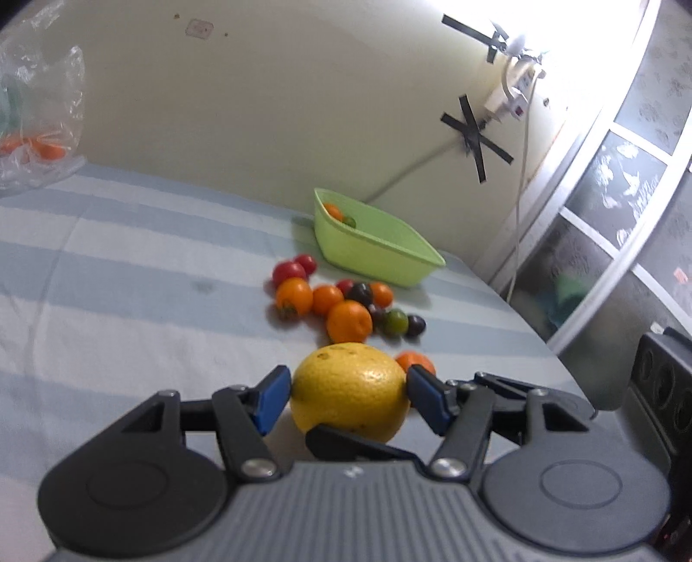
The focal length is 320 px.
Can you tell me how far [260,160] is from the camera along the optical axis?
0.452 m

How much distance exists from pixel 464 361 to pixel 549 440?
304 mm

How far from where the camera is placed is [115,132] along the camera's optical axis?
1.040 feet

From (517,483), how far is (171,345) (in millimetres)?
206

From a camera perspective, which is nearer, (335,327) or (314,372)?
(314,372)

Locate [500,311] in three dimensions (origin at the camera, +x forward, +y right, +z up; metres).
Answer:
(0.574, 0.282, -0.027)

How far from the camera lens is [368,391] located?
0.137 meters

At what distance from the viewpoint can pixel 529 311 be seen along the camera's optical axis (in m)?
0.758

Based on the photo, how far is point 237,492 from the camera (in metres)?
0.053

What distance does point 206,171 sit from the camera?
1.398 feet

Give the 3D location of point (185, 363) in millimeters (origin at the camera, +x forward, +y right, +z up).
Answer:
(184, -107, -42)

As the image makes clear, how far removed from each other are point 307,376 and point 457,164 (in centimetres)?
59.6

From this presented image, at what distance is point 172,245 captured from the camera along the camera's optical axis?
27.1 centimetres

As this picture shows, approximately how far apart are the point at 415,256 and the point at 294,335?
0.645 feet

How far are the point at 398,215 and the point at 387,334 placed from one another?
1.216ft

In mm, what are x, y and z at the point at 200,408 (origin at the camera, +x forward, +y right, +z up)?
(90, -48, -35)

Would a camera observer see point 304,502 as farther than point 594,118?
No

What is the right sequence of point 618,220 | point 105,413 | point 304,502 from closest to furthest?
1. point 304,502
2. point 105,413
3. point 618,220

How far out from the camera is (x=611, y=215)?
566 millimetres

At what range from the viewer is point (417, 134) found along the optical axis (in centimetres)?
52.0

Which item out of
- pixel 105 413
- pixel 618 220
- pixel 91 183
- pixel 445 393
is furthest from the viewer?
pixel 618 220

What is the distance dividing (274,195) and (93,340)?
398 mm

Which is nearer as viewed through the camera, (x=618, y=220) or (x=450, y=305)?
(x=450, y=305)
